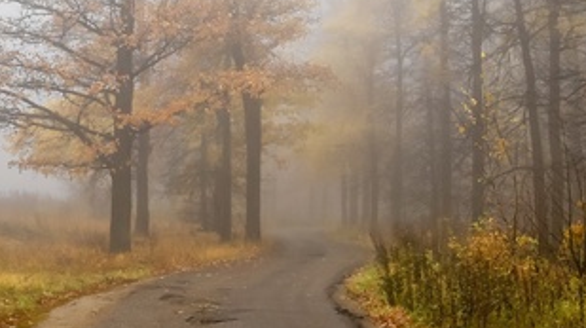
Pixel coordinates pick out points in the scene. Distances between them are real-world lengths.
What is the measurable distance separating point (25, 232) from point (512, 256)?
17036 millimetres

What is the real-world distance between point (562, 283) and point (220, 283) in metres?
6.98

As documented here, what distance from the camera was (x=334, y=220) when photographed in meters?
50.6

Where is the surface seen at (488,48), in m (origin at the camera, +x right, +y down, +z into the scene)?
(8.90, -5.27, 31.26)

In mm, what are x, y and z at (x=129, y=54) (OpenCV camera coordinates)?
(-4225, -2871, 18227)

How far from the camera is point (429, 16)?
889 inches

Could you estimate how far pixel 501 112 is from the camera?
21.6 m

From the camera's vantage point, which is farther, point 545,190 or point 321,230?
point 321,230

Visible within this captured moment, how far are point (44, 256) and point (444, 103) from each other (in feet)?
53.3

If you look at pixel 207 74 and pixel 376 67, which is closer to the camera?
pixel 207 74

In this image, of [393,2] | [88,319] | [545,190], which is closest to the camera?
[88,319]

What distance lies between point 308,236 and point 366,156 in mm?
5018

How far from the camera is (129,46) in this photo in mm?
17641

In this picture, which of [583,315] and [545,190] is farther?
[545,190]

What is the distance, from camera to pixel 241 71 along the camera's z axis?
21.2 metres

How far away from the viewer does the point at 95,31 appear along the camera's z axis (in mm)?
17584

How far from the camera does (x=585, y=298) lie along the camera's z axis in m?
9.46

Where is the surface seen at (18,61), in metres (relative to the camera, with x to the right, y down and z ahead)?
(-6.66, -2.50, 17.12)

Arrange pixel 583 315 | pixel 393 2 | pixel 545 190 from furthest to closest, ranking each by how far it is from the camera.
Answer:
pixel 393 2 → pixel 545 190 → pixel 583 315

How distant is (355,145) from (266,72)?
13.2 metres

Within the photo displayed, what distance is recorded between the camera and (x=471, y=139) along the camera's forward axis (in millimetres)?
21930

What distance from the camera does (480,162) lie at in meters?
21.0

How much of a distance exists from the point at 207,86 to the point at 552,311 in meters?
15.0
